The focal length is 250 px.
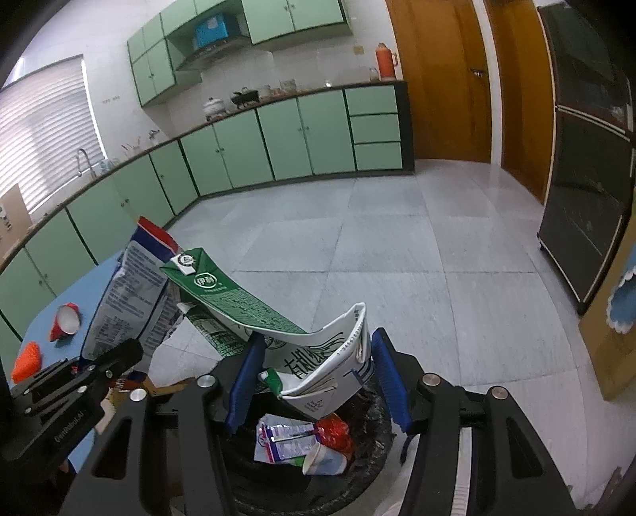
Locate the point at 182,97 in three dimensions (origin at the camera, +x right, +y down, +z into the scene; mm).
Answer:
(-1655, -2097, 2059)

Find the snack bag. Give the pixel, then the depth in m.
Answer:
(131,302), 0.132 m

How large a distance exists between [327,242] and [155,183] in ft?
5.665

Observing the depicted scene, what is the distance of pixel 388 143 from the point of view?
1625mm

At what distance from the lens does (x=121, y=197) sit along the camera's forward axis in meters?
1.401

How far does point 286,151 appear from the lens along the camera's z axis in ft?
6.061

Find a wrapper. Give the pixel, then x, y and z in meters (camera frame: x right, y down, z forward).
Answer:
(284,437), at (-0.070, 0.348, 0.419)

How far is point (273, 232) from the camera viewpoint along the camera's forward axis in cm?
141.7

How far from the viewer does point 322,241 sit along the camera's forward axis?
1.237 metres

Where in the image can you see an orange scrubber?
(26,359)

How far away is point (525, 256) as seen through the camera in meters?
0.862

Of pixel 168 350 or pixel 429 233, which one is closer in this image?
pixel 168 350

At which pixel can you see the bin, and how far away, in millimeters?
[378, 421], 293 millimeters

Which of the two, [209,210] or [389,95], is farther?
[209,210]

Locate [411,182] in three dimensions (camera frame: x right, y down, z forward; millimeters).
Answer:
(694, -657, 1647)

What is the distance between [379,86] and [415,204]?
36.53 inches

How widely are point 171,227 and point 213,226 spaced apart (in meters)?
0.628

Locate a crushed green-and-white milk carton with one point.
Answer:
(318, 357)

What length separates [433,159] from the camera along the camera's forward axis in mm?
2083

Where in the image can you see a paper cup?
[324, 463]

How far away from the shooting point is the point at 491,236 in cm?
102.1

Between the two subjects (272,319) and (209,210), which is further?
(209,210)

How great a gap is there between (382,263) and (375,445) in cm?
83.2
